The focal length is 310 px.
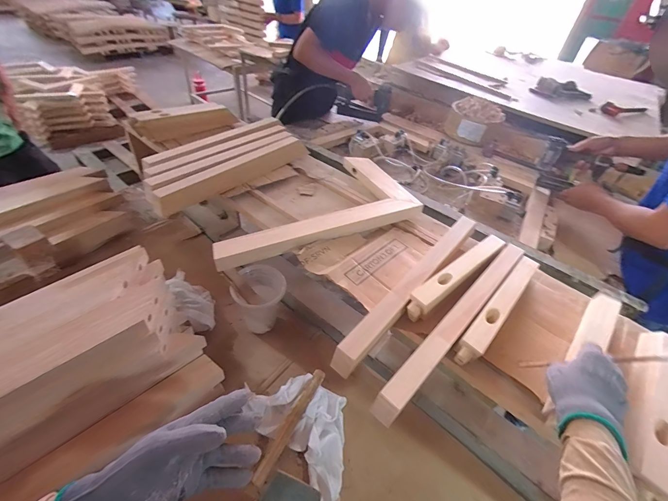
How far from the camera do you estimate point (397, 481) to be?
559mm

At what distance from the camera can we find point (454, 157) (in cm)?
132.8

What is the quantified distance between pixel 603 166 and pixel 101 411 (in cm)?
149.7

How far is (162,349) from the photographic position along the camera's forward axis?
0.460 meters

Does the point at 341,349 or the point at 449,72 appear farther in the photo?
the point at 449,72

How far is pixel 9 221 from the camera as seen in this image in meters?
0.861

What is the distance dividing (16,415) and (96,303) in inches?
5.59

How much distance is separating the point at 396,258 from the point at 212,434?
0.425m

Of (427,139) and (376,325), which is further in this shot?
(427,139)

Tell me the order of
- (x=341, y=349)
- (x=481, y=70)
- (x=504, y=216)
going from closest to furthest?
(x=341, y=349) < (x=504, y=216) < (x=481, y=70)

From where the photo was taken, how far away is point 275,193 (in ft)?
2.521

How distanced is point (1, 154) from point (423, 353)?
1937 mm

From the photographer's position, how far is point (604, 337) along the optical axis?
0.442 meters

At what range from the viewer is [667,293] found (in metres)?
0.829

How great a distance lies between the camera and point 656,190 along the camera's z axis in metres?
0.815

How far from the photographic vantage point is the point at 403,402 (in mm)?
366

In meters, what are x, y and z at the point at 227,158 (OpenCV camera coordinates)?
(-0.267, -0.233, 0.786)

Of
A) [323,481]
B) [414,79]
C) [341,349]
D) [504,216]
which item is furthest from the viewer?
[414,79]

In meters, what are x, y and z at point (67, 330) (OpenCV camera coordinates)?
(-0.342, 0.103, 0.400)

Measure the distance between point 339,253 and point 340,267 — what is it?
0.044m

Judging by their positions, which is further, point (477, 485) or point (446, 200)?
point (446, 200)

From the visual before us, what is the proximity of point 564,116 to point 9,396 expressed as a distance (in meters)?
2.084

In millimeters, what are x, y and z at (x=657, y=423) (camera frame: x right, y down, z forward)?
(370, 198, 357)
